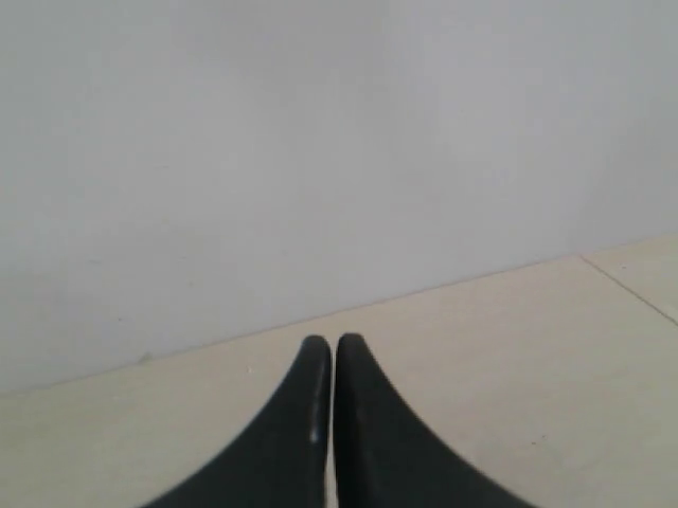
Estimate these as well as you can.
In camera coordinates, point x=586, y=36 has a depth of 57.5cm.
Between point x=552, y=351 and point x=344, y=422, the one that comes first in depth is point x=344, y=422.
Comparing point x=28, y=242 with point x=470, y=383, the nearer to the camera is point x=470, y=383.
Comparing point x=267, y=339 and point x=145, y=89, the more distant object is point x=267, y=339.
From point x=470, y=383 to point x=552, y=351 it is 9.4cm.
